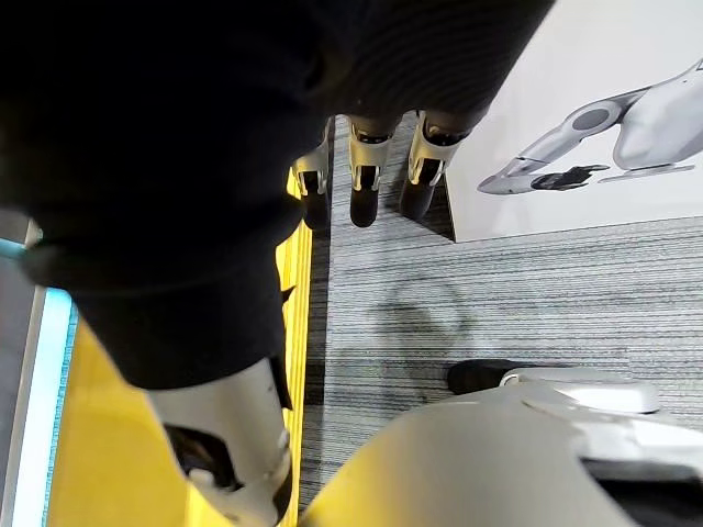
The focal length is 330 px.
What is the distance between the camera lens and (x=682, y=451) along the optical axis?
101mm

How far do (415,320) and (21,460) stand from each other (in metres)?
0.985

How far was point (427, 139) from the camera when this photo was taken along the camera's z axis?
121 millimetres

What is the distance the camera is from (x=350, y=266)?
65.4cm

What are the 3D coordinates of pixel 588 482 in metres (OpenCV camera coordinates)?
(0.049, 0.040, 0.064)

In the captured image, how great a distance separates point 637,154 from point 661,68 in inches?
4.49

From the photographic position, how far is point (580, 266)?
500 millimetres

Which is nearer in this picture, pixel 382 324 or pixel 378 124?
pixel 378 124

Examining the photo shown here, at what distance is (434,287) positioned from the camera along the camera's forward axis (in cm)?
58.0

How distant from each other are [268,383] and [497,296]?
53.8cm

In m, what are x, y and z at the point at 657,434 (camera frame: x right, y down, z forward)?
(0.103, 0.051, 0.105)

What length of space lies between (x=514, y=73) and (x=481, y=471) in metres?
0.278

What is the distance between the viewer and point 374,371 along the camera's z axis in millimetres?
595

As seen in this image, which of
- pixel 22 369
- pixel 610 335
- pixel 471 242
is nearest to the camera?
pixel 610 335

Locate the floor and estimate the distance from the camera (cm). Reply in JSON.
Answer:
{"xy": [527, 309], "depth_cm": 51.6}

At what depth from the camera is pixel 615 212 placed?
0.447 metres

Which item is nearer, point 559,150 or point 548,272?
point 559,150

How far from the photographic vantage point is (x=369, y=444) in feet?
0.264
